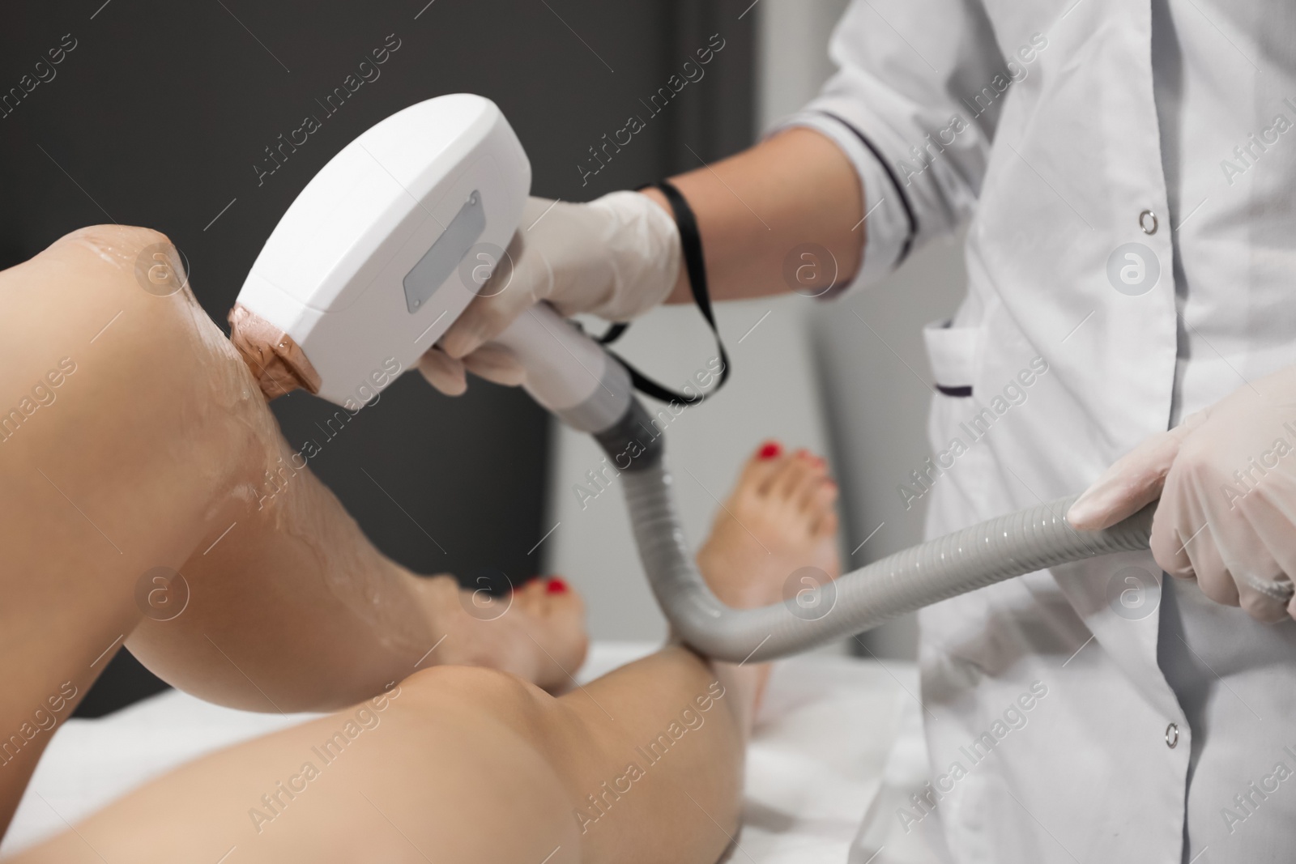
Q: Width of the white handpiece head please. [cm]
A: 10.1 cm wide.
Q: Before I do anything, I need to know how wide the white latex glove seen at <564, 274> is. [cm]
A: I'd say 8.6 cm.
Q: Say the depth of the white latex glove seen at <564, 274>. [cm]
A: Close to 83.7 cm.
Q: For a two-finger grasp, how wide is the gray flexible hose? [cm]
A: Around 3.4 cm across.
